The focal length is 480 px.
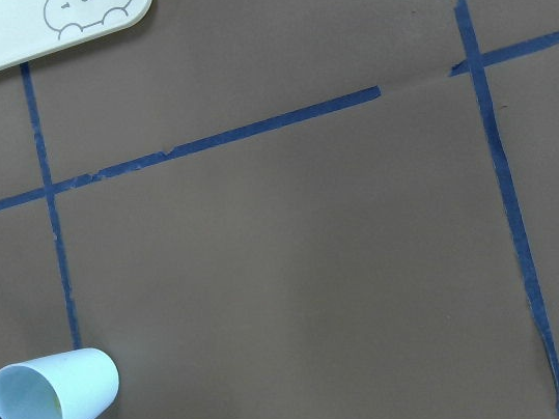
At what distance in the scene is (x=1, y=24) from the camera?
0.482 meters

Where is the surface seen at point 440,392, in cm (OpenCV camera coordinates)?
(12.1, 13.8, 36.0)

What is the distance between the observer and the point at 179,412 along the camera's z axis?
42.5 centimetres

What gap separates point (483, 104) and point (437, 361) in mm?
196

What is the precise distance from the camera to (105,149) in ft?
1.469

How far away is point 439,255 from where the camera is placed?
359mm

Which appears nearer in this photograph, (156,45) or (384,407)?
(384,407)

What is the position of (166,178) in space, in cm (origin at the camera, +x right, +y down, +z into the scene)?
(-10.0, -2.7, 42.9)

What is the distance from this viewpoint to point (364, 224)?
1.235 ft

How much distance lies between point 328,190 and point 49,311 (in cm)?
29.4

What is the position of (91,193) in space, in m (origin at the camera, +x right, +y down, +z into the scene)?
(-0.175, -0.015, 0.452)

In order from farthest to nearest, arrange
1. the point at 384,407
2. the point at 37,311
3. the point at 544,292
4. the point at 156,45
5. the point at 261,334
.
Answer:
the point at 37,311 → the point at 156,45 → the point at 261,334 → the point at 384,407 → the point at 544,292

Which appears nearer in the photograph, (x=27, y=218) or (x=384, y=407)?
(x=384, y=407)

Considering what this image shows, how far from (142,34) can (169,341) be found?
277mm

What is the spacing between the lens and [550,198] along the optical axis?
0.336 m

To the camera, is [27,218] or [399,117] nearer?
[399,117]

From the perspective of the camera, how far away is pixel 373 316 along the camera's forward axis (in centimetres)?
37.4

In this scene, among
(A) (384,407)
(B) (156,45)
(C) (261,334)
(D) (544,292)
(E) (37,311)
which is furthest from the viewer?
(E) (37,311)

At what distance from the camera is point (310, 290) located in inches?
15.34

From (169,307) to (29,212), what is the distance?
174 mm

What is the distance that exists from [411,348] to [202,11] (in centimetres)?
33.0

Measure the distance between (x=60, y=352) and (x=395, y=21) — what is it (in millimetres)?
420

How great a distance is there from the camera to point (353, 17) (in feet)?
1.242
